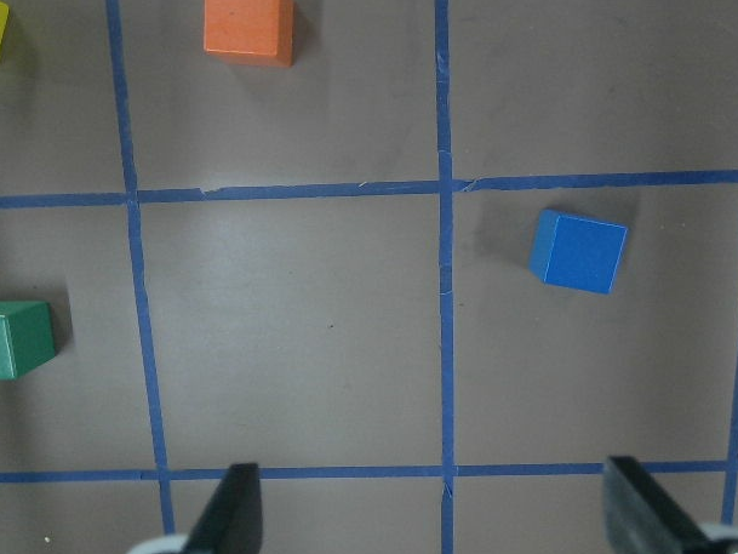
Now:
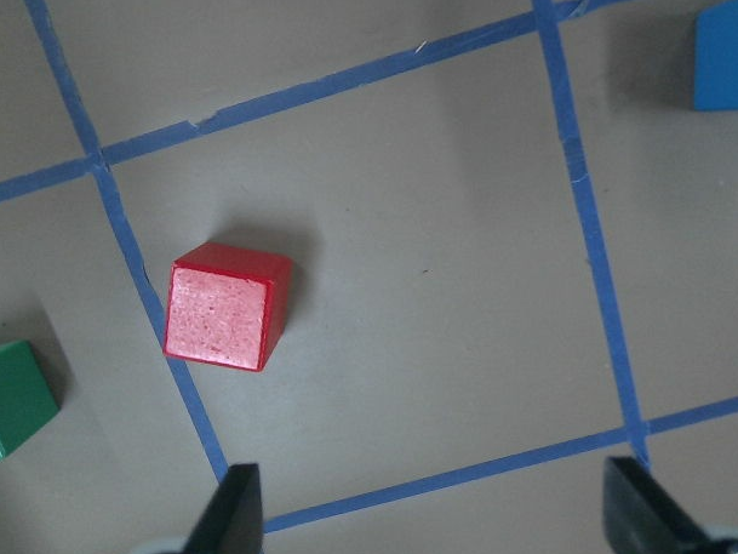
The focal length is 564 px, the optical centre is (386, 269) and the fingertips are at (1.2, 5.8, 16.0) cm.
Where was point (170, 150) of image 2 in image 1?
[182, 204]
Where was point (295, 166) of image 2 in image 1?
[262, 236]
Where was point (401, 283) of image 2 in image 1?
[313, 330]
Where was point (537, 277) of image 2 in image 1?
[404, 349]
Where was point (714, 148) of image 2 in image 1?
[536, 296]
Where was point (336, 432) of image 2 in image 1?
[244, 420]
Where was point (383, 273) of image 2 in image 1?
[303, 320]
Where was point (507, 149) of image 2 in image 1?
[403, 262]
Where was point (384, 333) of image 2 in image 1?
[294, 361]
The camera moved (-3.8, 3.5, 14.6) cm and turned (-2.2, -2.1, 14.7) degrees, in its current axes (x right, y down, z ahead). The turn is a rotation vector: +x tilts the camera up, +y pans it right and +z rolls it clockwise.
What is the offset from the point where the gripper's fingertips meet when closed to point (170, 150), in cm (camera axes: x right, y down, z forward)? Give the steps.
Same point in image 1: (182, 204)
Lens distortion: small
With the camera's turn undone = (182, 204) rotated by (2.2, 2.1, -14.7) degrees = (192, 234)
Disparity in y = 234 - 150 = 84 px
Pixels from centre = 234 - 269 = -35 px
Depth = (focal length × move down - pixels from centre × move ahead) / disparity = (564 × 3.5 - (-35) × 14.6) / 84 = (1974 - (-511)) / 84 = 2485 / 84 = 29.6 cm
Right of the camera = (x - centre x) × depth / focal length = (170 - 386) × 29.6 / 564 = -11.3 cm
Down from the camera = (y - centre y) × depth / focal length = (150 - 269) × 29.6 / 564 = -6.2 cm
Offset = (right, down, depth) - fingertips = (-11.3, -6.2, 29.6) - (1.2, 5.8, 16.0) = (-12.5, -12.0, 13.6) cm
Would the fingertips close on that exact spot? no
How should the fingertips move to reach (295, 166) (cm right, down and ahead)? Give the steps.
Same point in image 1: (262, 236)
Lens distortion: small
With the camera's turn undone = (262, 236) rotated by (2.2, 2.1, -14.7) degrees = (276, 245)
Disparity in y = 245 - 166 = 79 px
Pixels from centre = 245 - 269 = -24 px
Depth = (focal length × move down - pixels from centre × move ahead) / disparity = (564 × 3.5 - (-24) × 14.6) / 79 = (1974 - (-350.4)) / 79 = 2324.4 / 79 = 29.4 cm
Right of the camera = (x - centre x) × depth / focal length = (295 - 386) × 29.4 / 564 = -4.7 cm
Down from the camera = (y - centre y) × depth / focal length = (166 - 269) × 29.4 / 564 = -5.4 cm
Offset = (right, down, depth) - fingertips = (-4.7, -5.4, 29.4) - (1.2, 5.8, 16.0) = (-5.9, -11.2, 13.4) cm
Would the fingertips close on that exact spot? no
